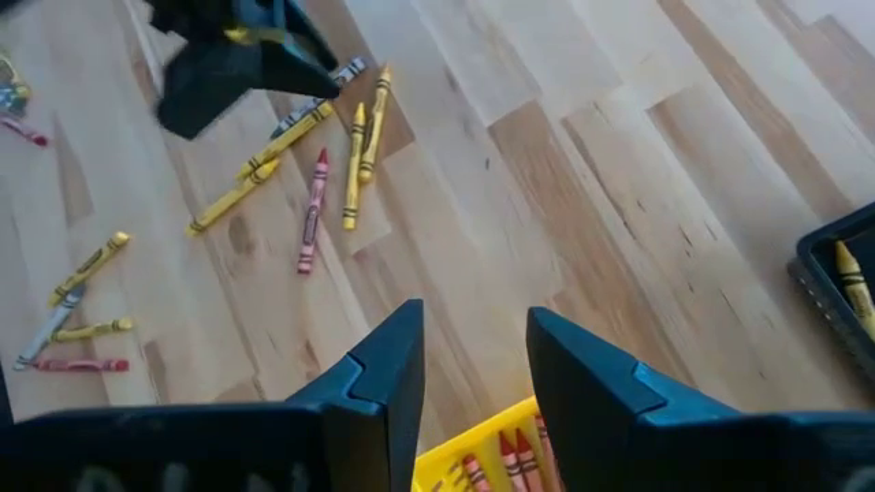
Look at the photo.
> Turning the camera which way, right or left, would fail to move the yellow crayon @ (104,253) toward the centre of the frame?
Right
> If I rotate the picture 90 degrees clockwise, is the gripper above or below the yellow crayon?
Below
